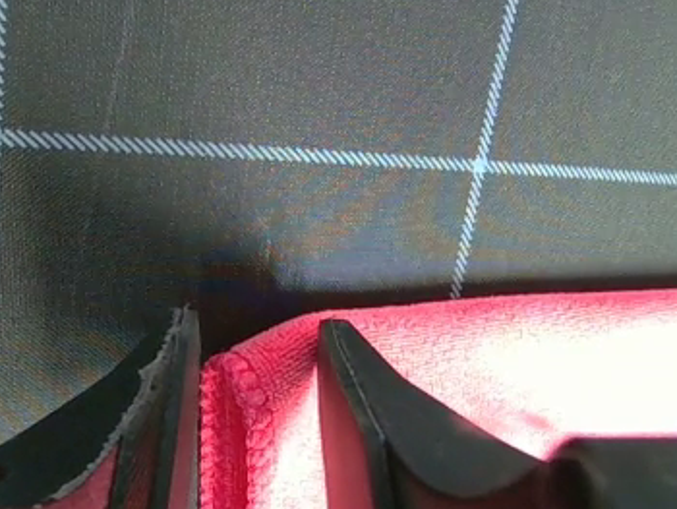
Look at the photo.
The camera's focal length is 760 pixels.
Q: Looking at this photo, what's the depth of the towel located at 658,368? (in m) Just the number.
A: 0.208
Q: How much farther from the viewer is the surface at 391,324 than the surface at 223,461? (in m) Just the number.
A: 0.026
Q: Tell me the distance from the viewpoint to the surface at 256,149. (in m) Just the number.
A: 0.147
Q: Say the depth of the surface at 78,426. (in m) Just the number.
A: 0.086
Q: At what distance from the camera does the surface at 612,130 appear? (in m) Just the number.
A: 0.190
Q: Calculate the distance from the towel located at 658,368 to the surface at 660,252. (in m) Just the number.
A: 0.031
Q: I'd like the distance from the camera to the surface at 58,146. (in m) Just the number.
A: 0.129
Q: The surface at 660,252 is how far from the camera? (in m) Just the number.
A: 0.212
